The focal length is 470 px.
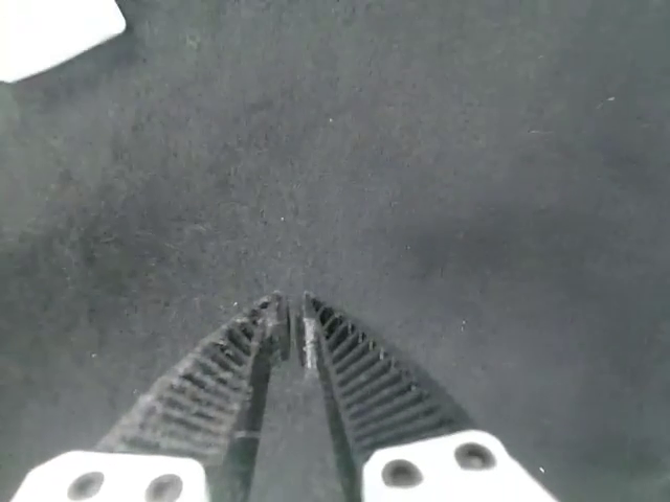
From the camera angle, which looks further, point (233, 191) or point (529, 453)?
point (529, 453)

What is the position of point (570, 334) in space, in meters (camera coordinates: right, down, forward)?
(0.104, 0.039, 0.205)

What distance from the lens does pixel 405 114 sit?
187 mm

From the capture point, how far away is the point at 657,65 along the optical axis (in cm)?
19.3

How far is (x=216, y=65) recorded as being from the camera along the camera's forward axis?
0.584 feet

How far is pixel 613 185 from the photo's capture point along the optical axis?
198 mm

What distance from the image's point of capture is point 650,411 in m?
0.21

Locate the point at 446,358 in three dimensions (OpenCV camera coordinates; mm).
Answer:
(50, 48, 201)

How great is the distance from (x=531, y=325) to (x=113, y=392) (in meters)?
0.17

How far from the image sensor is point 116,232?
0.599ft

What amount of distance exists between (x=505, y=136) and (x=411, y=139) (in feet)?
0.12

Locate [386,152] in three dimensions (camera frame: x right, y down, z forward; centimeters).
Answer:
(2.3, -3.7, 18.8)

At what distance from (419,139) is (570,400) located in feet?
0.43

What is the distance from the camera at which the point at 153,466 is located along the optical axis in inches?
2.91

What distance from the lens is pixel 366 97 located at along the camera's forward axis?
0.18 m

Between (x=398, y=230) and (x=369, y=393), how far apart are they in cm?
10.7

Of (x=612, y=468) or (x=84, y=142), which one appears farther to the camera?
(x=612, y=468)

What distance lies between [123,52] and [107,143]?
3.4cm

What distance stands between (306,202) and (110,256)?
0.08m

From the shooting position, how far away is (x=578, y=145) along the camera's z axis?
7.67 inches
